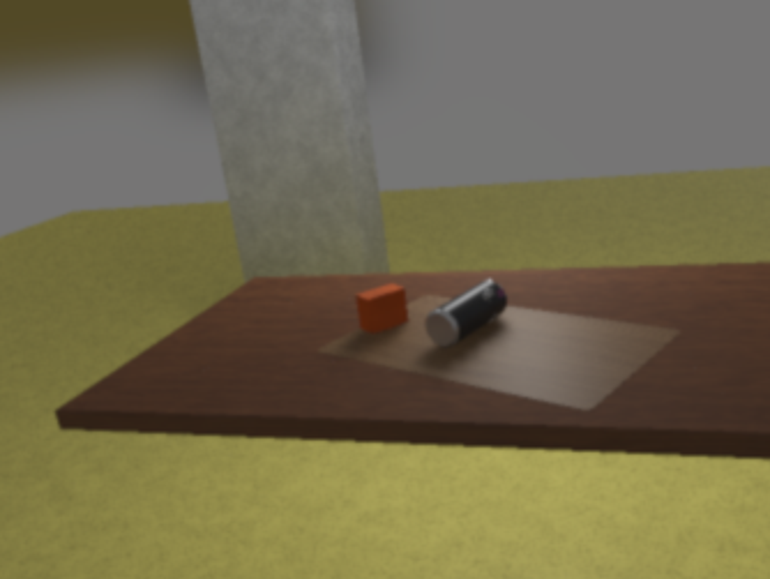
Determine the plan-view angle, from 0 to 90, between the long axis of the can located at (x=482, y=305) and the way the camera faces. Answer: about 40 deg
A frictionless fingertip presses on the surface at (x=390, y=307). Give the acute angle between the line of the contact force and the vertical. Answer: about 89 deg
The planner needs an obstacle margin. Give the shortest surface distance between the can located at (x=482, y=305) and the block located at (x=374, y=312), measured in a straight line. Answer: about 7.8 centimetres
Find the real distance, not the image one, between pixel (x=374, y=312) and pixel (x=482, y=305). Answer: about 15.6 centimetres
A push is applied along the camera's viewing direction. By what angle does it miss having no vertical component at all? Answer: about 17 deg
